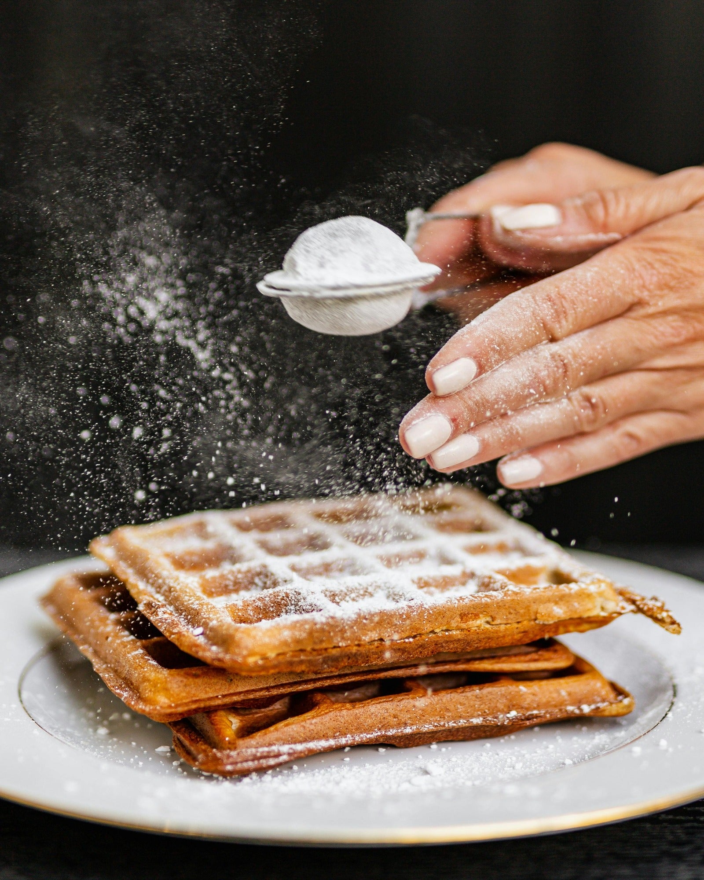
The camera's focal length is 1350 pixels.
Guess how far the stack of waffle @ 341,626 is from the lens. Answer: 35.1cm
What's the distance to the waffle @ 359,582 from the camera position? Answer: 37.6cm
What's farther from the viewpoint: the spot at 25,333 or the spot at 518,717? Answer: the spot at 25,333
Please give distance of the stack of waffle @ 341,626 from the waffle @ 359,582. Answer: 2.7cm
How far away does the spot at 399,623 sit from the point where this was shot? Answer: 35.6cm
